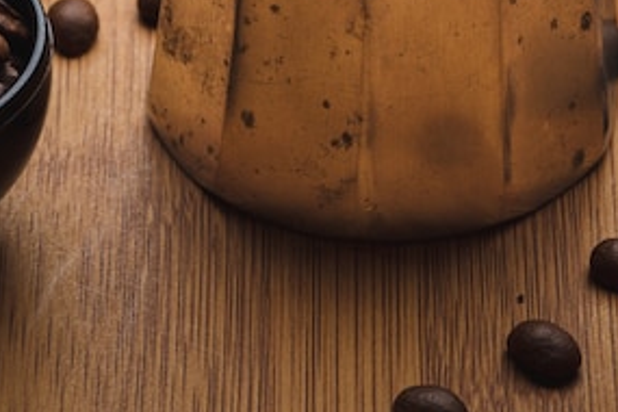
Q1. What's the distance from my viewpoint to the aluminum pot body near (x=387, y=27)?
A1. The picture puts the aluminum pot body near (x=387, y=27) at a depth of 0.433 m.

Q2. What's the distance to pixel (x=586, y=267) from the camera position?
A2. Measured from the camera, pixel (x=586, y=267) is 0.444 m away.

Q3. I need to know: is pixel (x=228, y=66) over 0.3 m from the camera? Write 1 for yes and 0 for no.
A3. 1

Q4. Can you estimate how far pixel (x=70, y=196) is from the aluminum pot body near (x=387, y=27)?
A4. Straight-line distance, the aluminum pot body near (x=387, y=27) to pixel (x=70, y=196): 0.055 m.

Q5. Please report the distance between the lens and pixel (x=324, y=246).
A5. From the viewpoint of this photo, pixel (x=324, y=246) is 0.447 m away.

